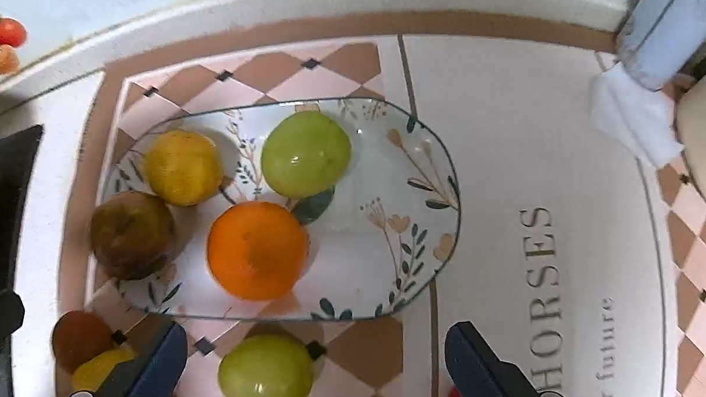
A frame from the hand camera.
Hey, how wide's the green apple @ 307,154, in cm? ~6.0 centimetres.
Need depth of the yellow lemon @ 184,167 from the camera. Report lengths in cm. ~22.9 centimetres.
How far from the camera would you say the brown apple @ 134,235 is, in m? ~0.216 metres.
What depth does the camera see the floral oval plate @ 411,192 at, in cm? ~24.8 centimetres.
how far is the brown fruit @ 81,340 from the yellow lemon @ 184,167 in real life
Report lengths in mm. ~153 millimetres.
